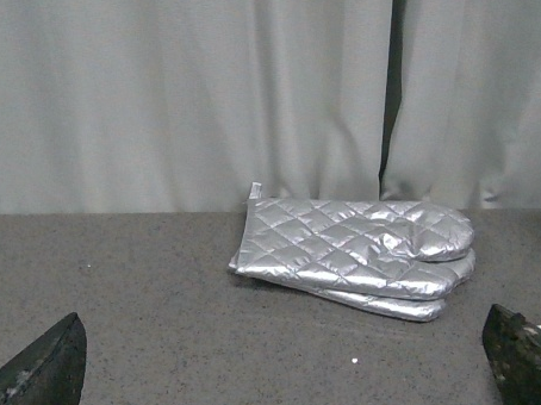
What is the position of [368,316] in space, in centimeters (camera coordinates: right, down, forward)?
(9.8, 11.4, 47.6)

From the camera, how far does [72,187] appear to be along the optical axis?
22.96 inches

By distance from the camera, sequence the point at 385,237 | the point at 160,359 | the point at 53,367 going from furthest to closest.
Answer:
the point at 385,237
the point at 160,359
the point at 53,367

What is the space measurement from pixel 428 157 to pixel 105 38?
0.404 m

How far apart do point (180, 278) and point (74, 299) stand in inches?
4.37

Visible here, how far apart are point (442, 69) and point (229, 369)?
1.311 ft

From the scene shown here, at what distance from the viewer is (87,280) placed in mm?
491

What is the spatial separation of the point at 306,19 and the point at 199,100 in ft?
0.474

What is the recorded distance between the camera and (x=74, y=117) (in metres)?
0.539

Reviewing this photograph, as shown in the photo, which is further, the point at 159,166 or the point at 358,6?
the point at 159,166

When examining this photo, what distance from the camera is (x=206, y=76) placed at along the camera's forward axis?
53.3 centimetres

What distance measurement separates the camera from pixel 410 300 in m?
0.472

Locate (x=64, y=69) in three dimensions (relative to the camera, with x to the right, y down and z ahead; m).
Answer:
(-0.224, -0.145, 0.513)

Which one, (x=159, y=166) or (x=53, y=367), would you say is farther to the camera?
(x=159, y=166)

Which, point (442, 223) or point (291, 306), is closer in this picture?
point (291, 306)

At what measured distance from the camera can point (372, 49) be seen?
20.97 inches

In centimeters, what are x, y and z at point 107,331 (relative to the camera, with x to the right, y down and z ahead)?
(-15.3, 12.2, 43.0)

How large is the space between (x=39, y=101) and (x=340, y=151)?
1.170 ft

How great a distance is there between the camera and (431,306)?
1.537 feet

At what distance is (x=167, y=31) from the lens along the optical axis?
506mm

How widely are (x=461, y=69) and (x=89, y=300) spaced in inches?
19.29

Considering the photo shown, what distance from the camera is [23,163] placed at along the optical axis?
56.0 cm

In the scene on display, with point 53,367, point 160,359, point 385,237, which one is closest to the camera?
point 53,367
